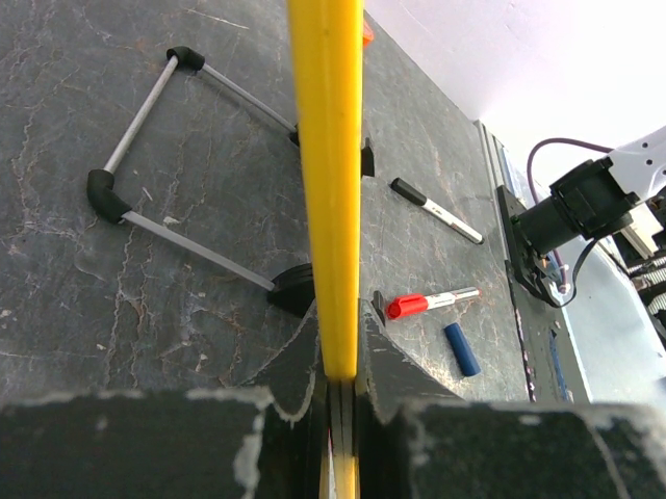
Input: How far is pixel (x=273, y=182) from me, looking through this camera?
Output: Roughly 0.304 metres.
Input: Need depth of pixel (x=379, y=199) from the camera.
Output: Roughly 0.393 metres.
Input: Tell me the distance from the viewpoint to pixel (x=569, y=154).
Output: Roughly 0.840 metres.
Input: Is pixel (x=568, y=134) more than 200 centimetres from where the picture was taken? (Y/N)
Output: N.
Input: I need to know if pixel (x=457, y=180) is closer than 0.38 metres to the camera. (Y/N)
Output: N.
